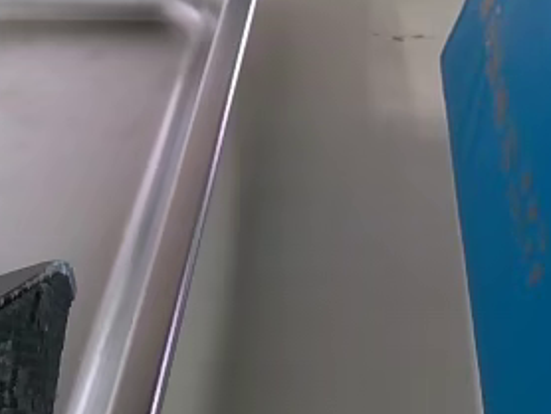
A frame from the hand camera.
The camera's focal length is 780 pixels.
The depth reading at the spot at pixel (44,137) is 0.285 m.
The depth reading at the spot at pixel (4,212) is 0.258 m.
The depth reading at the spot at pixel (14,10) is 0.342 m.
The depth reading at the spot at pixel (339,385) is 0.201 m.
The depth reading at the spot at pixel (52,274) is 0.097 m.
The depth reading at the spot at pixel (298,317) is 0.218 m.
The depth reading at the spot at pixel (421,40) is 0.312 m.
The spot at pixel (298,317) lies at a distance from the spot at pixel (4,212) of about 0.109 m.
